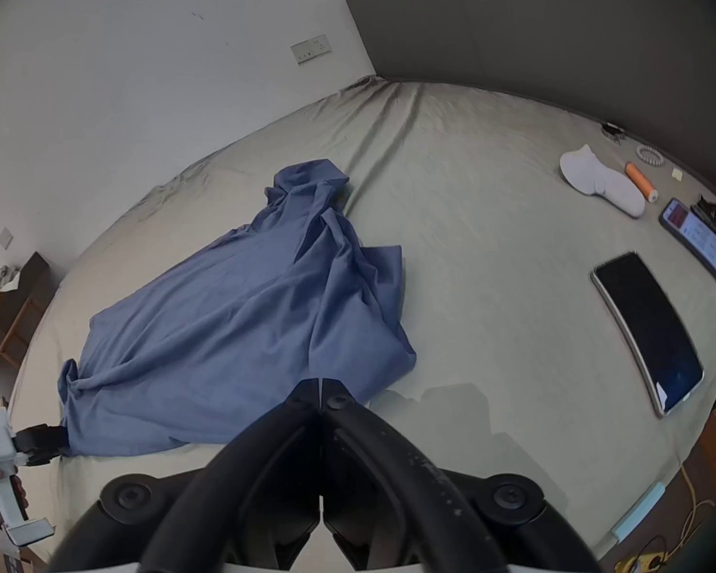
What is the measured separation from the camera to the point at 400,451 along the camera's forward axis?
64 mm

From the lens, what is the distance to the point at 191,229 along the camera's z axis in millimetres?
543

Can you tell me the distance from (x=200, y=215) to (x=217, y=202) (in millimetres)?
56

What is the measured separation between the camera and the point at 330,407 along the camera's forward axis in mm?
82

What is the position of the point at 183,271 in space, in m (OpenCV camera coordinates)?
(-0.315, -0.023, 0.428)

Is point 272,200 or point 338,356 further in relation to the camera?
point 272,200

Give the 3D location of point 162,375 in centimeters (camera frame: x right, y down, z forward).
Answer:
(-24.3, 12.0, 27.6)

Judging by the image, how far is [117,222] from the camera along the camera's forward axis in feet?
3.37

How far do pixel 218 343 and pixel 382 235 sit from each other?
0.769 feet

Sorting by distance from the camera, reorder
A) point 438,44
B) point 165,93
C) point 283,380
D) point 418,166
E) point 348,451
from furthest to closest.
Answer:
point 165,93, point 438,44, point 418,166, point 283,380, point 348,451

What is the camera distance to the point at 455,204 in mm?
328

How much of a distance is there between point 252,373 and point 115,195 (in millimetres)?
1464

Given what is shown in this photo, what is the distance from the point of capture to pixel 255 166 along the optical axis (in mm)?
678

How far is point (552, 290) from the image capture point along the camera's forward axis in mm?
217

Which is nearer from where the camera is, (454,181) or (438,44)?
(454,181)

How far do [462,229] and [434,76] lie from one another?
0.78 metres

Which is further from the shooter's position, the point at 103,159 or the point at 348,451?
the point at 103,159

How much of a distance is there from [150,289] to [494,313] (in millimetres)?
565

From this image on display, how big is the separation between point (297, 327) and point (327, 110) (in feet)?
2.99

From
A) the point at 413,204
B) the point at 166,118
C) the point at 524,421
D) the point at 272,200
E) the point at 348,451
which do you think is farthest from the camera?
the point at 166,118

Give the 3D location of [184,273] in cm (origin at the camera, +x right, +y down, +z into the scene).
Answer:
(-31.0, -1.9, 42.2)

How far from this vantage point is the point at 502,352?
0.663 ft

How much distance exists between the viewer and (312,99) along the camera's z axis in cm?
108.8
